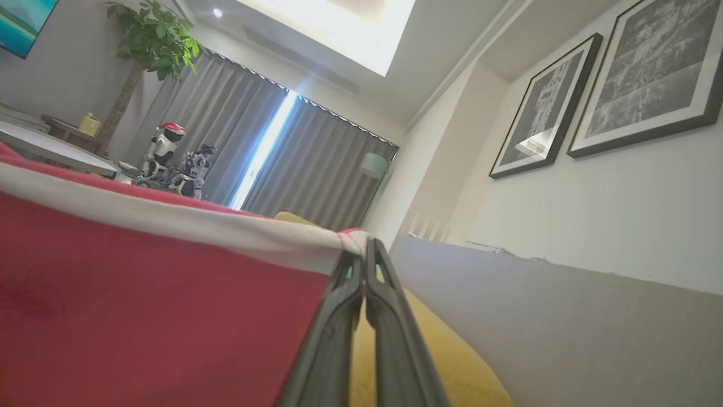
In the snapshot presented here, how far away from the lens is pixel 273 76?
3.537m

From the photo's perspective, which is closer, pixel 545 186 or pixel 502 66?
pixel 545 186

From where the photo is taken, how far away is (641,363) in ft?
1.101

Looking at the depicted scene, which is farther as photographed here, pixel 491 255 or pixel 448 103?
pixel 448 103

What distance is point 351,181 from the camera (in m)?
3.701

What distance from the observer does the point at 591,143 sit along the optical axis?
0.897m

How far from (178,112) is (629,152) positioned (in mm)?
4221

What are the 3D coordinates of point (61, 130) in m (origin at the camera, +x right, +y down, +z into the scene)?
(-2.408, -0.760, 2.102)

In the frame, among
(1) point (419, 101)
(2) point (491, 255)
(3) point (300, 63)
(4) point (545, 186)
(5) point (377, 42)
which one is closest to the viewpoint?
(2) point (491, 255)

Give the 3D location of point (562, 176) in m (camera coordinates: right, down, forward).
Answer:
(0.736, -0.182, 1.005)

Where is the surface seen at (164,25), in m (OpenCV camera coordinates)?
(-1.888, -1.913, 2.556)

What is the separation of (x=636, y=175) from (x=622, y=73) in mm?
421

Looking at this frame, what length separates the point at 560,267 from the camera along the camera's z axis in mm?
528

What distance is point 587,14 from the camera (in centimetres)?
122.8

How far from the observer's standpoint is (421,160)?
6.826 feet

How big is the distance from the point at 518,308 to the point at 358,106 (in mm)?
3584

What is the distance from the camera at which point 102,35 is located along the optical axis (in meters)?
2.393

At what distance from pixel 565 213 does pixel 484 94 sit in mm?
1238

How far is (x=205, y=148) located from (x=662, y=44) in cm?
360.9

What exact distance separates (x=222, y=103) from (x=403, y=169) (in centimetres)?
253.1

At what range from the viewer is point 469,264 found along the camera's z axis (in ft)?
2.797

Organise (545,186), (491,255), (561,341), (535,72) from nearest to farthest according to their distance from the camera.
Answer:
1. (561,341)
2. (491,255)
3. (545,186)
4. (535,72)

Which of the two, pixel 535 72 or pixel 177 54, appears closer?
pixel 535 72
